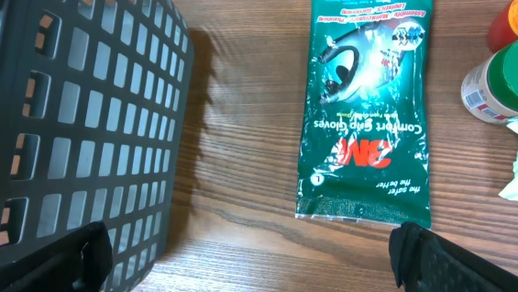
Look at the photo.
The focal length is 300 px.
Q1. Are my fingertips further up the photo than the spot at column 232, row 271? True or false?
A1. True.

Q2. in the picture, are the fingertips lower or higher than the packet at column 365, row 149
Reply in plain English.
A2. In the picture, the fingertips appear lower than the packet at column 365, row 149.

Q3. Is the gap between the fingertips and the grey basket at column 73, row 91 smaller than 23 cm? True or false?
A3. true

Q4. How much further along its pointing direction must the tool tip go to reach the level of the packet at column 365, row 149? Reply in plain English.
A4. Along where the gripper points, the separation between its tips and the packet at column 365, row 149 is 21.9 cm.

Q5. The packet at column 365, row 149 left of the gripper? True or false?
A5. false

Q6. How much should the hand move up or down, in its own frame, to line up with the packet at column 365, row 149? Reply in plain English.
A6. The up/down offset of the packet at column 365, row 149 from the tool axis, in the gripper's own frame, is 8.9 cm down.

